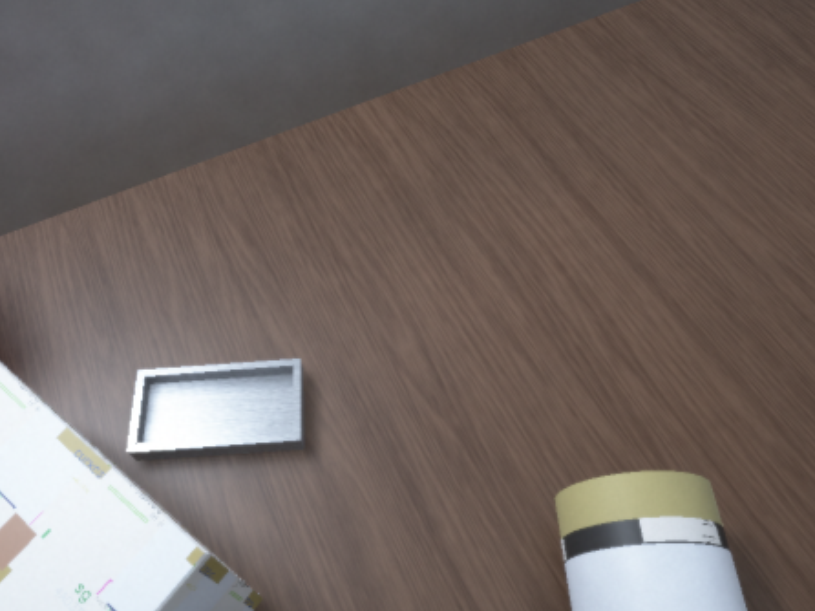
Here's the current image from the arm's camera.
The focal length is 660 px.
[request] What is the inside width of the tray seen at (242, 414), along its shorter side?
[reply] 3cm.
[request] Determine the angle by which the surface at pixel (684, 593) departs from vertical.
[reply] 89°.
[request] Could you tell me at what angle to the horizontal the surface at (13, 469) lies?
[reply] 0°.
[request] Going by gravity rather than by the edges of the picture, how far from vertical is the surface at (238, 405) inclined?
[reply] 90°.
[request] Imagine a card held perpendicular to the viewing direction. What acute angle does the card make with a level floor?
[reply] 32°.
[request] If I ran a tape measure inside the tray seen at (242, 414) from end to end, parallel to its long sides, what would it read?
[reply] 7cm.
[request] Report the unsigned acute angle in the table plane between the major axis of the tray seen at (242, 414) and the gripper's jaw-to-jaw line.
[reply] 3°.
